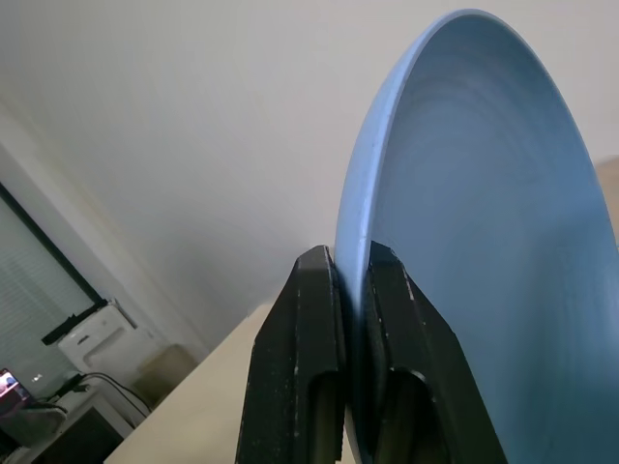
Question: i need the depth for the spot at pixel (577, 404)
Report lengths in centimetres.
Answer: 16.0

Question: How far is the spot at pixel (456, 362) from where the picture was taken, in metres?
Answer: 0.062

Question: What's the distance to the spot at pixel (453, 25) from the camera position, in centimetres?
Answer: 11.6

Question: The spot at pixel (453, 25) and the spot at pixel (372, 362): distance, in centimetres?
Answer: 10.5

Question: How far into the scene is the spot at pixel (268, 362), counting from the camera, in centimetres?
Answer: 6.2

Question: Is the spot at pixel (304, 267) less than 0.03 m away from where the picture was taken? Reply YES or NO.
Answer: NO

